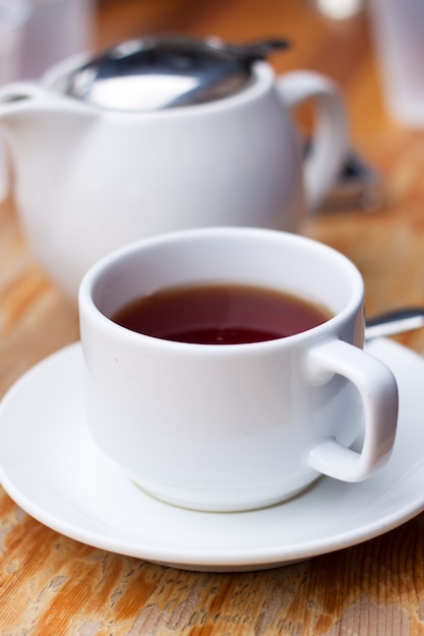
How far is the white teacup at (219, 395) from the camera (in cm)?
60.9
